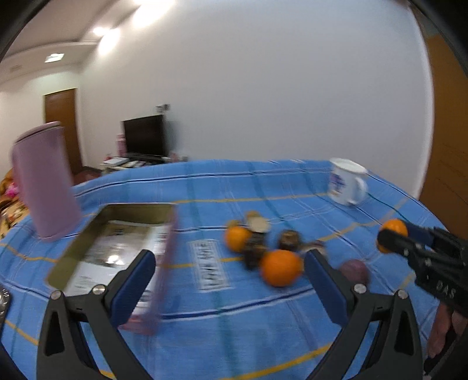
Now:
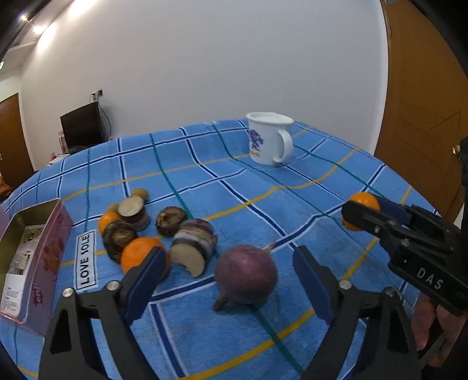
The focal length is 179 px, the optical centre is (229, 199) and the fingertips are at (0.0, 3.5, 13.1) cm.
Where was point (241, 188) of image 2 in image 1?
[331, 221]
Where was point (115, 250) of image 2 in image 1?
[252, 258]
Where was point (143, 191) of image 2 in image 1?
[257, 213]
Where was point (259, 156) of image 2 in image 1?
[337, 196]
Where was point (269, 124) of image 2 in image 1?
[350, 172]
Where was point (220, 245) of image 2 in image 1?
[330, 261]
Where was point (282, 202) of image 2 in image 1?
[362, 236]
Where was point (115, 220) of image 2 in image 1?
[251, 234]
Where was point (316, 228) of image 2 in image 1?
[383, 255]
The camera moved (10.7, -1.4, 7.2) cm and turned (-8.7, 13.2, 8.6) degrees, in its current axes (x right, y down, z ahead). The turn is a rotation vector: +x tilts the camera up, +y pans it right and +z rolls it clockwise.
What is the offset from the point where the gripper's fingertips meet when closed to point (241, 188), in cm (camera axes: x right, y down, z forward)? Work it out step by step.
Same point in image 1: (331, 221)
Lens distortion: too large to triangulate
Depth by eye: about 27.6 cm
Right of the camera = (x - centre x) * depth / focal length = (241 - 229) * 27.6 / 179 = 1.9 cm
Down from the camera = (y - centre y) * depth / focal length = (188 - 199) * 27.6 / 179 = -1.7 cm
From the fingertips = (right, down, depth) - fingertips = (1.9, -1.7, 27.6) - (0.0, 3.5, 13.1) = (1.9, -5.2, 14.5) cm
Between the fingers? no
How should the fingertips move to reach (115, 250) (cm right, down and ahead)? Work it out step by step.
Same point in image 1: (252, 258)
Lens distortion: too large to triangulate
Depth by eye: about 15.1 cm
Right of the camera: about -11.6 cm
Down from the camera: about 5.1 cm
From the fingertips = (right, down, depth) - fingertips = (-11.6, 5.1, 15.1) - (0.0, 3.5, 13.1) = (-11.6, 1.6, 2.0) cm
Between the fingers? no
